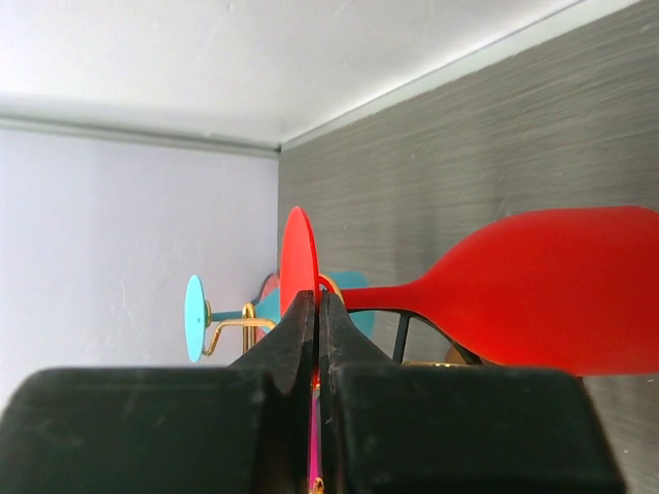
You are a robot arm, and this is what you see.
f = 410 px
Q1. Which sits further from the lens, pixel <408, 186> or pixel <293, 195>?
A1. pixel <293, 195>

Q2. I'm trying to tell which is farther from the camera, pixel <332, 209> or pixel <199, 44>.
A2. pixel <332, 209>

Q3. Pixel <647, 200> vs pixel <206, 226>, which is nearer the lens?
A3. pixel <647, 200>

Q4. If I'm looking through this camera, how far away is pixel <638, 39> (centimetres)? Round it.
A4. 28

